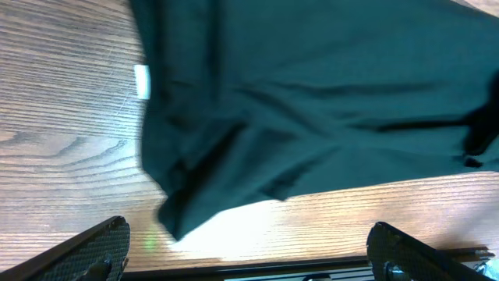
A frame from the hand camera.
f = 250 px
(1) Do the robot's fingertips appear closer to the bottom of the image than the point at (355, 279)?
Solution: Nope.
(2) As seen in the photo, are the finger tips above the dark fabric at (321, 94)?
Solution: Nope.
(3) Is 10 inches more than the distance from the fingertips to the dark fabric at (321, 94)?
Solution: Yep.
